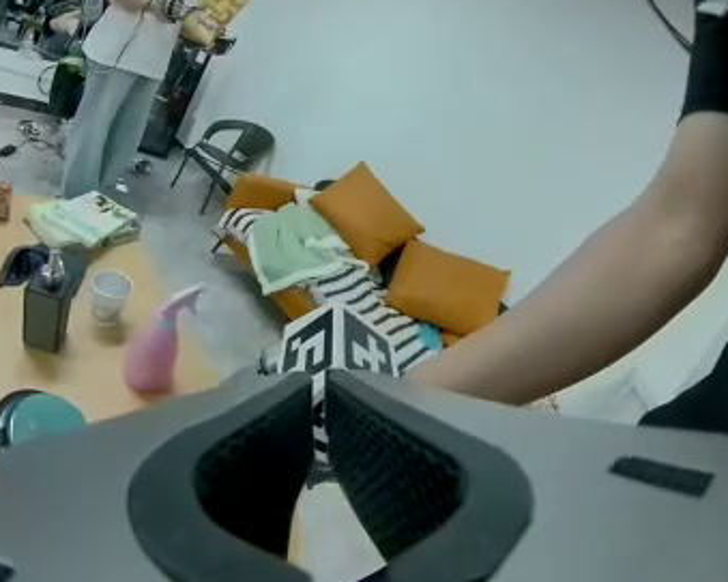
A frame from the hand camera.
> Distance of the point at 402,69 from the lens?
5.3 feet
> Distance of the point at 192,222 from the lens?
6.0 feet
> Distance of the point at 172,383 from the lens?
1.7 feet
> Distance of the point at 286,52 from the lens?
6.4 feet
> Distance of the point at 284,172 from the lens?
6.9 feet
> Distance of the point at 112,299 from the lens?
1.6 feet
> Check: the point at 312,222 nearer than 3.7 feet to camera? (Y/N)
N
